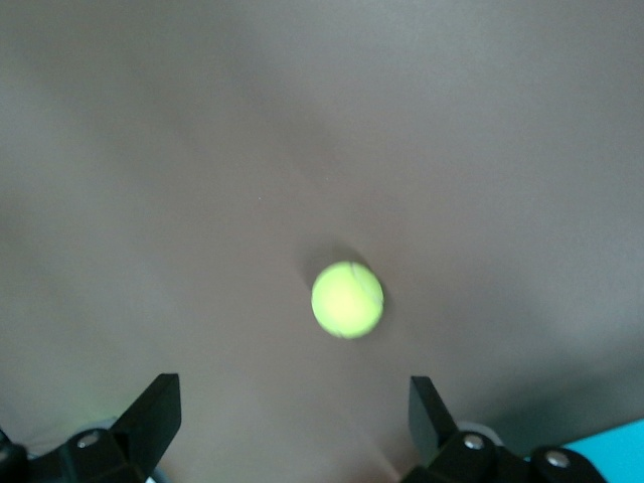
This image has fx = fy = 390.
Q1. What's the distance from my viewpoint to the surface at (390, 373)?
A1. 406 millimetres.

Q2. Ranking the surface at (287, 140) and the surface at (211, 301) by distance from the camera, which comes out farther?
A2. The surface at (211, 301).

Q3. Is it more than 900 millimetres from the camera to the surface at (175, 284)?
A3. No.

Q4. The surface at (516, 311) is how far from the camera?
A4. 348 millimetres.

